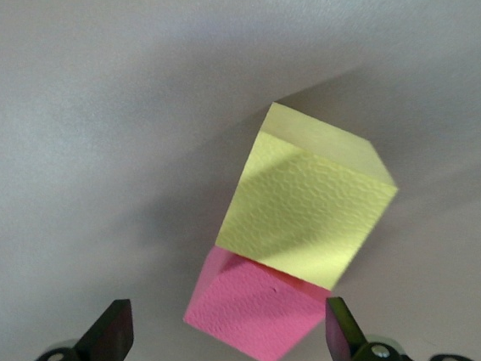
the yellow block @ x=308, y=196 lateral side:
Right.
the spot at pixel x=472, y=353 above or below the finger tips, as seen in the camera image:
Below.
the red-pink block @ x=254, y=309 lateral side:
Right.
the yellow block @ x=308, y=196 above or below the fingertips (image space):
Above.
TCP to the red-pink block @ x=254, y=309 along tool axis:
0.01 metres.
